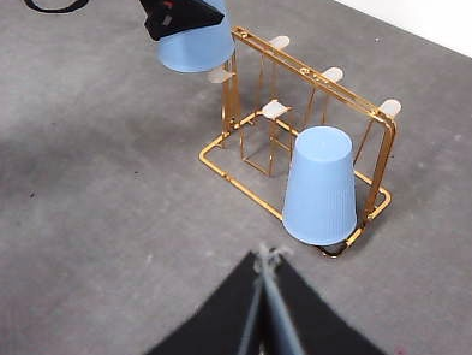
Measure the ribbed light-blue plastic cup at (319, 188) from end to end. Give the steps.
True size ≈ 12.6 cm
Edges: (319, 126), (319, 244)
Size in pixels = 244 − 126 = 118 px
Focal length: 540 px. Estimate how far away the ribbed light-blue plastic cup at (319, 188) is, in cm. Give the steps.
Depth = focal length × true size / size in pixels = 540 × 12.6 / 118 = 57.7 cm
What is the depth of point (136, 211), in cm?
63.9
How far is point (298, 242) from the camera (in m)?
0.625
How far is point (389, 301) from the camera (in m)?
0.582
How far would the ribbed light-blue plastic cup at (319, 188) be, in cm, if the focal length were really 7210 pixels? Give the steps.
Depth = focal length × true size / size in pixels = 7210 × 12.6 / 118 = 769.9 cm
